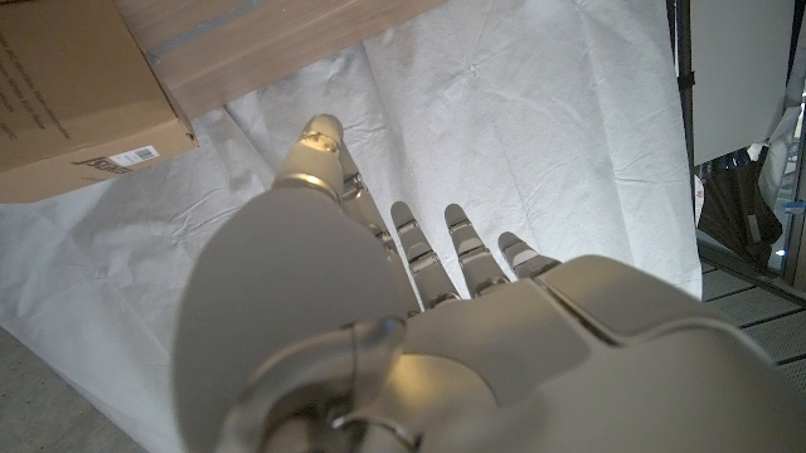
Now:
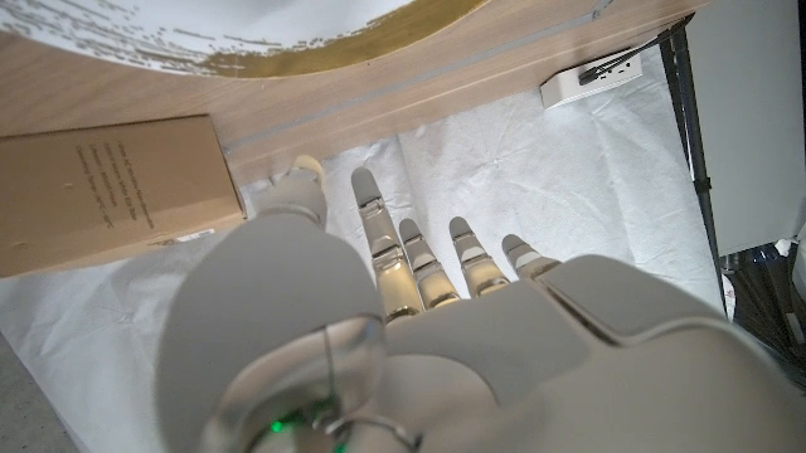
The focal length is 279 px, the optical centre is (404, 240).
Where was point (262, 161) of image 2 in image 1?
[207, 80]
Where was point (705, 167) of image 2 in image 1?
[690, 59]
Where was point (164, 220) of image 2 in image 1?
[82, 130]
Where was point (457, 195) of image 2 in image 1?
[433, 111]
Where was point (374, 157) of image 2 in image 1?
[339, 74]
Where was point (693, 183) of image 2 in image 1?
[677, 78]
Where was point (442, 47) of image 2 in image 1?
out of view
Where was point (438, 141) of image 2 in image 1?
[409, 48]
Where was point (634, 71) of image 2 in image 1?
out of view
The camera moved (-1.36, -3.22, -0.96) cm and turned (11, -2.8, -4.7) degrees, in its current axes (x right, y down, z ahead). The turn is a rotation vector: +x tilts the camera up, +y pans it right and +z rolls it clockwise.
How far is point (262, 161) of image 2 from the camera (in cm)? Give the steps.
Match in image 1: (207, 80)
Lens distortion: small, but non-square pixels can throw off triangulation
Depth ≈ 44.6 cm
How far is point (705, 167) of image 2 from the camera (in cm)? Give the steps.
Match in image 1: (690, 59)
Lens distortion: small, but non-square pixels can throw off triangulation
Depth ≈ 58.5 cm
